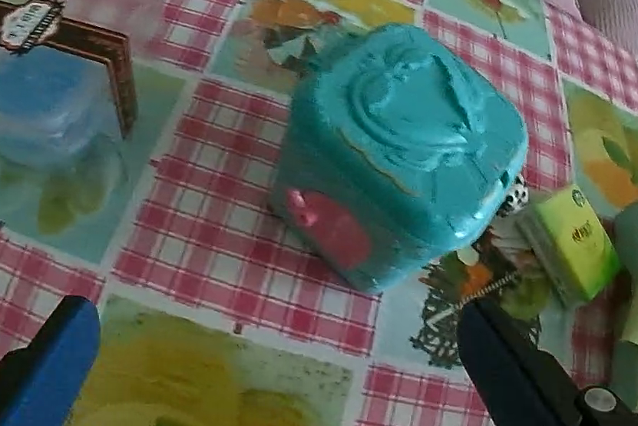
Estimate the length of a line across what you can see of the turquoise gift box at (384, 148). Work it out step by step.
Physical span ~ 7.9 cm
Edge pixels: (309, 74), (475, 237)
Span in the image = sqrt((475 - 309)**2 + (237 - 74)**2) = 233 px
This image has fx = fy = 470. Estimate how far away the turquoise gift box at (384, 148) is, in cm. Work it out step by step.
Distance from the camera = focal length * physical span / span in the image = 470 * 7.9 / 233 = 15.9 cm
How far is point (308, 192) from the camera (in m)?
0.180
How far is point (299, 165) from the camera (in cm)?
17.2
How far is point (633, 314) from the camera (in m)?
0.194
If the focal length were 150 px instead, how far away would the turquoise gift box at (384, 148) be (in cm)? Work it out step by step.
Distance from the camera = focal length * physical span / span in the image = 150 * 7.9 / 233 = 5.1 cm
